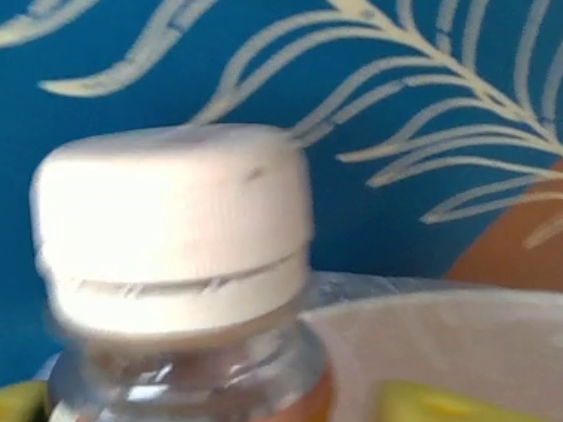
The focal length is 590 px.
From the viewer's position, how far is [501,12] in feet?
0.384

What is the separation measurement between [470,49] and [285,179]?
6.9 cm

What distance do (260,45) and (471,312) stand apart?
8.0 cm

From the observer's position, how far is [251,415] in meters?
0.068

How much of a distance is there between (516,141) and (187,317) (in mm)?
107

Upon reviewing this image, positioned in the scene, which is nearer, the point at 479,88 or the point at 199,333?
the point at 199,333

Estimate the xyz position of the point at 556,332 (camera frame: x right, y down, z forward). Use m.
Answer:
(0.062, 0.027, 0.142)

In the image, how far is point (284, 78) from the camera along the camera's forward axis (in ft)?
0.356

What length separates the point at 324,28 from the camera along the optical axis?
0.105 m

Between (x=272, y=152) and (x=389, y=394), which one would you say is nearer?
(x=272, y=152)

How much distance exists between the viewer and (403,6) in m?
0.108

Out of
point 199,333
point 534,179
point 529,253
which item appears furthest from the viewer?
point 529,253

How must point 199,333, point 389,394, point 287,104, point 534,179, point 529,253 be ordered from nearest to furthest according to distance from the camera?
point 199,333, point 389,394, point 287,104, point 534,179, point 529,253

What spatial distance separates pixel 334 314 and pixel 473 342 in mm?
34

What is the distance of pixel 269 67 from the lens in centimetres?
10.6

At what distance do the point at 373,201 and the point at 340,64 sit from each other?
0.039m

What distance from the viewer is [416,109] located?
0.413ft

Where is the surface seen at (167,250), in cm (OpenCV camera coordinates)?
(-1.2, 0.4, 6.1)

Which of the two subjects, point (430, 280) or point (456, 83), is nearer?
point (456, 83)

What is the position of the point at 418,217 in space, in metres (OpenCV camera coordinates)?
(0.033, 0.002, 0.150)

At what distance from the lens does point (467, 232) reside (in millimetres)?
161

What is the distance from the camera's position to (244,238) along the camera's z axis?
0.065m

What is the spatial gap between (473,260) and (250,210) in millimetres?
120
